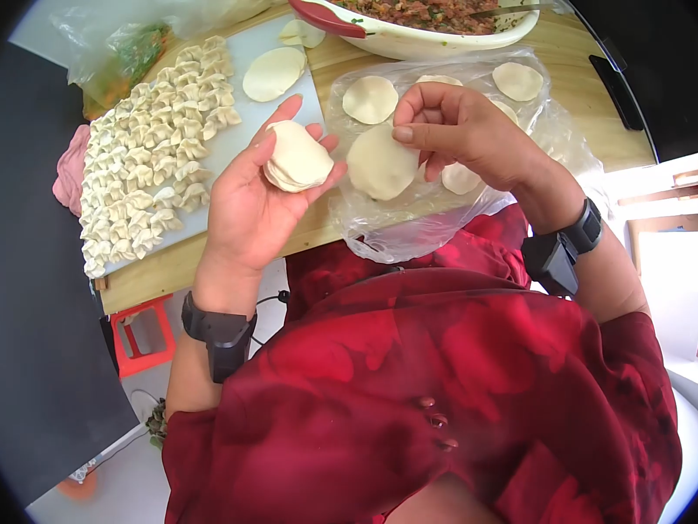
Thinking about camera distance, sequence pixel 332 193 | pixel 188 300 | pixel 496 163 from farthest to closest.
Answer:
pixel 332 193, pixel 188 300, pixel 496 163

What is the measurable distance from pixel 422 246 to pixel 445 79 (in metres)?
0.218

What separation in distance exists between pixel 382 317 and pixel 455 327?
5.0 cm

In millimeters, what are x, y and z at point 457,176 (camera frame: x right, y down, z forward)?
(121, -96, 272)

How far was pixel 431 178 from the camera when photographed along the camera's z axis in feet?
0.728

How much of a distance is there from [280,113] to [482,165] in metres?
0.182

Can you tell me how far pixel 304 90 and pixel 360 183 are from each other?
0.152 meters

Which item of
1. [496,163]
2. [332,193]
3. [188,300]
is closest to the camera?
[496,163]

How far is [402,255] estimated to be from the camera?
23.0 centimetres

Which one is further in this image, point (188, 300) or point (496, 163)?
point (188, 300)

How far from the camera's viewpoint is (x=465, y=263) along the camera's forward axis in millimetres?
346

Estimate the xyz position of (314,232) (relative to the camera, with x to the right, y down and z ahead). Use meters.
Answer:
(-0.039, -0.033, 0.298)

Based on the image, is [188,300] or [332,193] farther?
[332,193]

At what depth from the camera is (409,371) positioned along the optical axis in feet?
0.541

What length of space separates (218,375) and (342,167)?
22.1cm

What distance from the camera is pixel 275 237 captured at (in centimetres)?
22.1

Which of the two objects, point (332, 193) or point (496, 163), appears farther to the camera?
point (332, 193)

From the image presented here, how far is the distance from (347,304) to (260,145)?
0.153 m

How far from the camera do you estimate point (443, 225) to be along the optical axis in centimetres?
26.3

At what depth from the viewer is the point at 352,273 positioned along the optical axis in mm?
353

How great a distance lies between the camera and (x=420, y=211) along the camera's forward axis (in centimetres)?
26.9

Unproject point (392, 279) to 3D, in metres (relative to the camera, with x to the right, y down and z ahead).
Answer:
(0.042, 0.017, 0.259)

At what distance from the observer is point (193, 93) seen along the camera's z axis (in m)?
0.267
